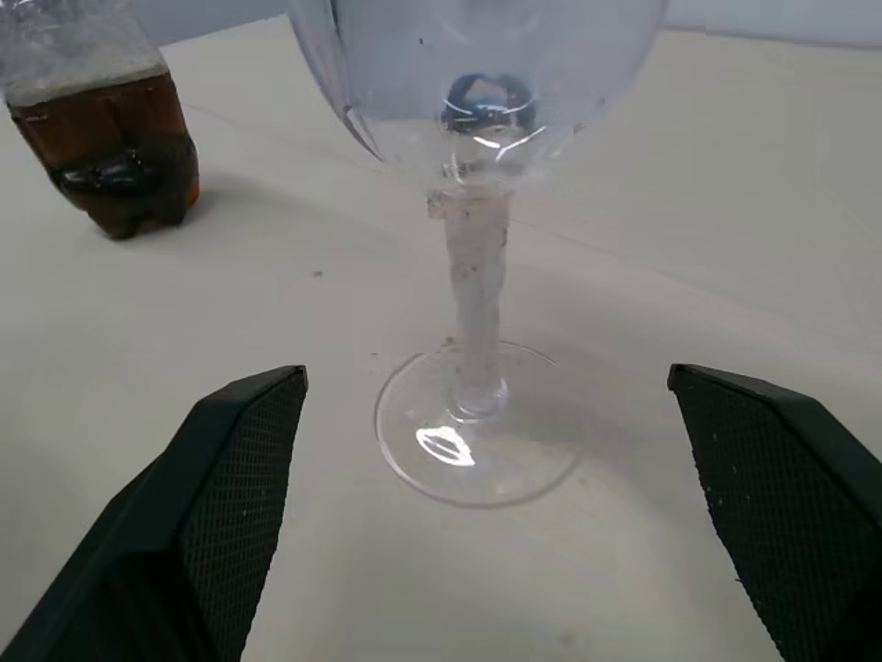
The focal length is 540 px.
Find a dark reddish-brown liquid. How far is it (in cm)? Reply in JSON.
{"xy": [115, 148], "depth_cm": 25.7}
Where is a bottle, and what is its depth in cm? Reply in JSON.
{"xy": [93, 102], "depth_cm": 24.4}
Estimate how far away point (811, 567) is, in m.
0.066
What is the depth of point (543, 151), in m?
0.116
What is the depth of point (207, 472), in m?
0.063
